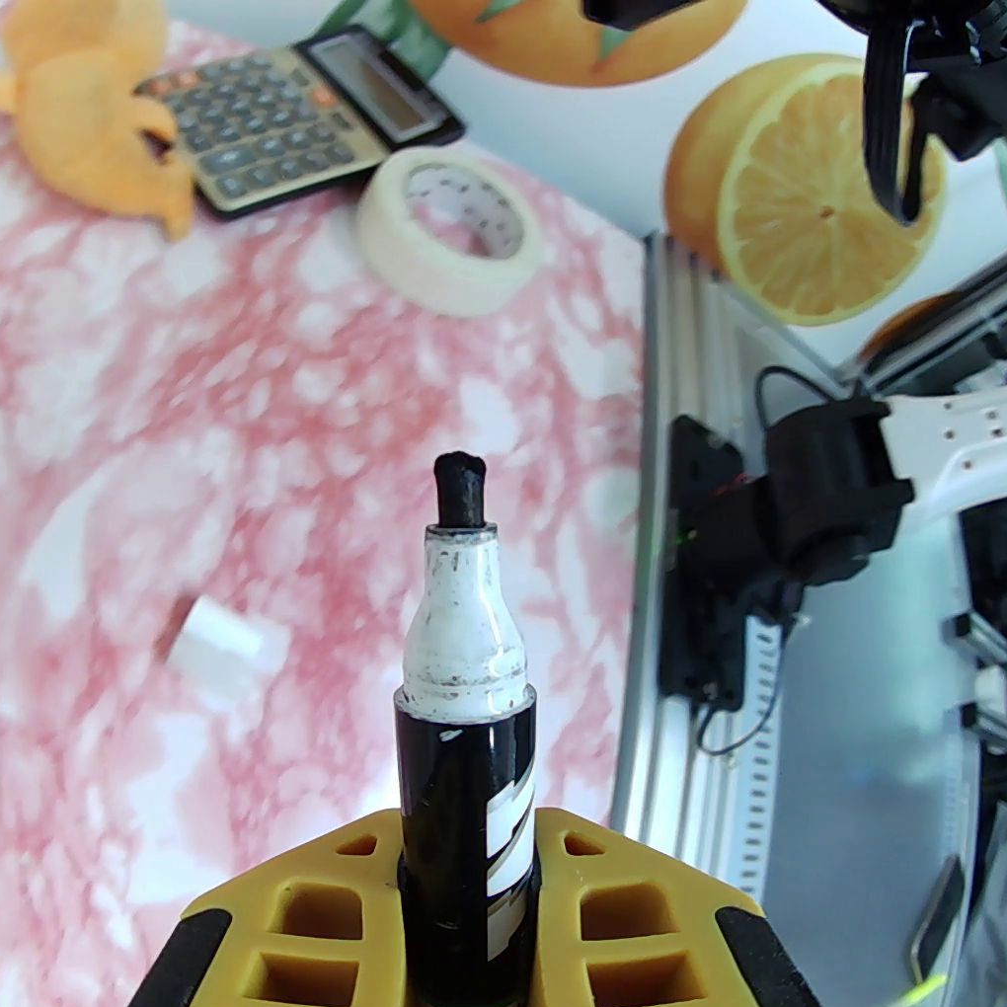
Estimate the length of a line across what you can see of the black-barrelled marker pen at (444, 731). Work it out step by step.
Actual span ≈ 1.4 cm
Edge pixels: (396, 733), (534, 730)
Span in pixels = sqrt((534 - 396)^2 + (733 - 730)^2) = 138 px
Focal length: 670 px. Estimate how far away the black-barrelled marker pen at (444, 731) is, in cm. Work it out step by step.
Depth = focal length * actual span / span in pixels = 670 * 1.4 / 138 = 6.8 cm
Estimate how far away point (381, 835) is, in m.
0.079
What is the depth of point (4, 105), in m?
0.227
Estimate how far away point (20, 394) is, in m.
0.242
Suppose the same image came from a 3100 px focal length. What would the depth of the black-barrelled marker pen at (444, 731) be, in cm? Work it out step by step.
Depth = focal length * actual span / span in pixels = 3100 * 1.4 / 138 = 31.4 cm
